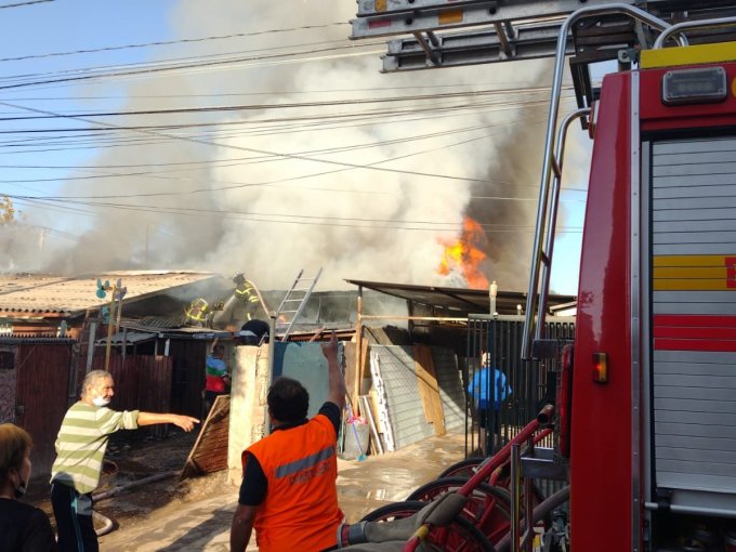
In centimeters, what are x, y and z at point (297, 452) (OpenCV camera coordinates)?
(-30, 74, 275)

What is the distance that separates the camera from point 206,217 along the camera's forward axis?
28.7 meters

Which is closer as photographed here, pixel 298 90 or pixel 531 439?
pixel 531 439

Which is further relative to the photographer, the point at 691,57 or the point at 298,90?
the point at 298,90

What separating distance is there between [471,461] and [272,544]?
7.57 ft

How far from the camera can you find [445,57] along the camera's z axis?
3955 millimetres

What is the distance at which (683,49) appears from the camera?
2.16 metres

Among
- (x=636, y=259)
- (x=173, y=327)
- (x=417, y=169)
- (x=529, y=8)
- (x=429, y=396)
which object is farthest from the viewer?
(x=417, y=169)

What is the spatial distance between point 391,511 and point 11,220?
128 ft

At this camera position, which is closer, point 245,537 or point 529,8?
point 245,537

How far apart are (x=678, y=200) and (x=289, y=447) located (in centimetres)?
174

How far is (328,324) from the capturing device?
16355 mm

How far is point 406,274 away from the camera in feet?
69.4

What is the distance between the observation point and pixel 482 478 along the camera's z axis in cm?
325

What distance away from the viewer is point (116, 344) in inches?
503

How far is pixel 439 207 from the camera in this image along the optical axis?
72.5ft

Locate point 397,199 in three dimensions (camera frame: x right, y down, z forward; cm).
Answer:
(103, -264, 2277)

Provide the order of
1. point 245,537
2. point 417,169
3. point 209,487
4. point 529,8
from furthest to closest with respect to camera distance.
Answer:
1. point 417,169
2. point 209,487
3. point 529,8
4. point 245,537

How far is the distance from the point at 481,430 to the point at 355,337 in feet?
11.4

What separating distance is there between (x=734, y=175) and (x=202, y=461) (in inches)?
301

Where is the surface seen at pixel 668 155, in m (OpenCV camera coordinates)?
(0.97, -0.39, 2.13)

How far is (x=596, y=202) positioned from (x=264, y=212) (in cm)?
2384

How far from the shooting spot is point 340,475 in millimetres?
8842
